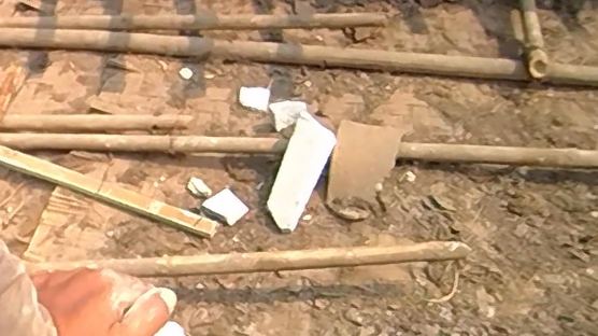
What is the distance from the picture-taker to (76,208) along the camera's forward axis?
143.4 centimetres

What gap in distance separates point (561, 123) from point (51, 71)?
1399 mm

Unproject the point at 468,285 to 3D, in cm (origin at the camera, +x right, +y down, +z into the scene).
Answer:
(35.4, 24.6, 131.3)

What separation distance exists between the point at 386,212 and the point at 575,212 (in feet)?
1.429

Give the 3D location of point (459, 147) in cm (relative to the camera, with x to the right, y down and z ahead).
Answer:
(38.0, -5.0, 148.7)

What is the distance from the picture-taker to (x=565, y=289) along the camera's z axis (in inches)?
50.92

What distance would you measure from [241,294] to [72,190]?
47.3 cm

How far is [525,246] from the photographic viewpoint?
1377 millimetres

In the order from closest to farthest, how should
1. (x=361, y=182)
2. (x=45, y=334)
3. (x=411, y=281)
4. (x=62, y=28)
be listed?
(x=45, y=334)
(x=411, y=281)
(x=361, y=182)
(x=62, y=28)

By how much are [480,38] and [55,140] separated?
1.233 m

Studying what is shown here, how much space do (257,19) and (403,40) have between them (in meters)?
0.438

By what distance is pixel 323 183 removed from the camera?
4.822ft

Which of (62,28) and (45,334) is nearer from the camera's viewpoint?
(45,334)

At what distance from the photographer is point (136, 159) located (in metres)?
1.543

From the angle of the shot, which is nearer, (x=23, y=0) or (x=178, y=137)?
(x=178, y=137)

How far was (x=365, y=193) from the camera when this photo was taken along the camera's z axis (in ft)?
4.755

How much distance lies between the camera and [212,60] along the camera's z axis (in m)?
1.775

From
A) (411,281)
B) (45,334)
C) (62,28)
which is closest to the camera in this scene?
(45,334)

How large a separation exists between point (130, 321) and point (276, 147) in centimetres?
109.6

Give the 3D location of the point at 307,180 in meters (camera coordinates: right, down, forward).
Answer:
(0.018, 0.028, 1.422)

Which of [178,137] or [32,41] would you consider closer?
[178,137]

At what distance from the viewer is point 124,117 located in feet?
5.237

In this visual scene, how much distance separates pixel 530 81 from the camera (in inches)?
67.05
